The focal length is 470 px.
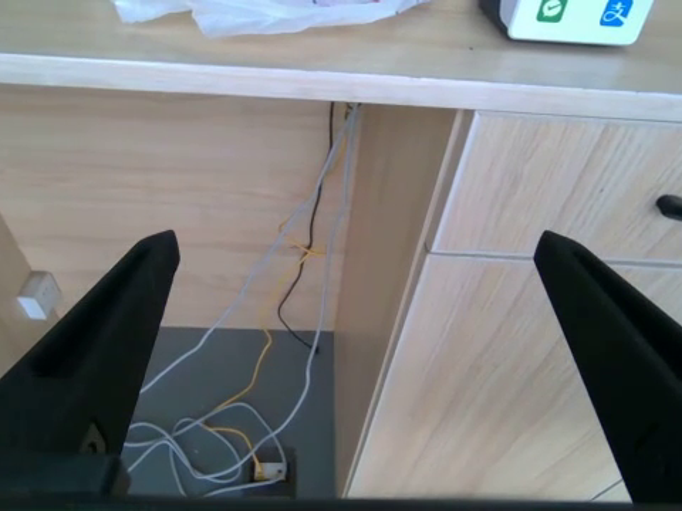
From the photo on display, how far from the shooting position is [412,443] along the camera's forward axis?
2.141ft

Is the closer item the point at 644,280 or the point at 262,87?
the point at 262,87

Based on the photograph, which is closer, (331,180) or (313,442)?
(331,180)

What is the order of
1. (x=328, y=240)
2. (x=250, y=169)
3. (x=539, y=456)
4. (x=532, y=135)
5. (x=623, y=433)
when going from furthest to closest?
(x=328, y=240)
(x=250, y=169)
(x=539, y=456)
(x=532, y=135)
(x=623, y=433)

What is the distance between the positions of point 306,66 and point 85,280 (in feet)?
3.47

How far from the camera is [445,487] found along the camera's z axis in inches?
30.92

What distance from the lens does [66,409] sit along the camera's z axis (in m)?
0.07

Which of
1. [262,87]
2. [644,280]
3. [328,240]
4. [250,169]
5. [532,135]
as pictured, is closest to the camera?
[262,87]

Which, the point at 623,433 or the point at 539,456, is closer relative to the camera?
the point at 623,433

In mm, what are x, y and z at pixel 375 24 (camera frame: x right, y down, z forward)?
(22, -148, 304)

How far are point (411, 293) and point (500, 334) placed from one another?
0.12 metres

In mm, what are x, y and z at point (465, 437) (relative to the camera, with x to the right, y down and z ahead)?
(173, 256, 648)

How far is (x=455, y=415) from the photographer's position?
60.1cm

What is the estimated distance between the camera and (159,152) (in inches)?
33.78

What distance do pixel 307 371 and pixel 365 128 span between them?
66.7 centimetres

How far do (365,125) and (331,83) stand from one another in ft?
1.54

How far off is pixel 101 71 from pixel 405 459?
635 mm

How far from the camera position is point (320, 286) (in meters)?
1.12

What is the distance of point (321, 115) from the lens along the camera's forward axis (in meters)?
0.81

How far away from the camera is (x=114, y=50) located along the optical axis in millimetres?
261

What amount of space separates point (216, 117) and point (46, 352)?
0.79 metres

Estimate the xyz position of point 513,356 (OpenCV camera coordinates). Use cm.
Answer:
(19.2, 11.4, 52.0)

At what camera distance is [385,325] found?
518 mm
